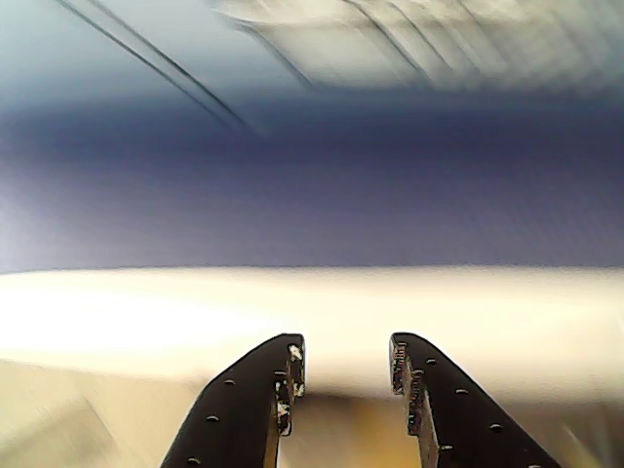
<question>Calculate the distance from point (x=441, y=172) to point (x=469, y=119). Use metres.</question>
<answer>Looks like 0.026 metres.</answer>
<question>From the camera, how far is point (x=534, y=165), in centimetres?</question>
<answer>Point (x=534, y=165) sits about 27.1 centimetres away.</answer>
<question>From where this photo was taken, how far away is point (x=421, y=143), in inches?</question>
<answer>The camera is 10.7 inches from point (x=421, y=143).</answer>
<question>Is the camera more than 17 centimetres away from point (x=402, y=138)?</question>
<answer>Yes</answer>
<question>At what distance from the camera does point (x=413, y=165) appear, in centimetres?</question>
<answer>Close to 27.7 centimetres.</answer>
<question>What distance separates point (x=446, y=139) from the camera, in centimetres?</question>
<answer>27.0 centimetres.</answer>
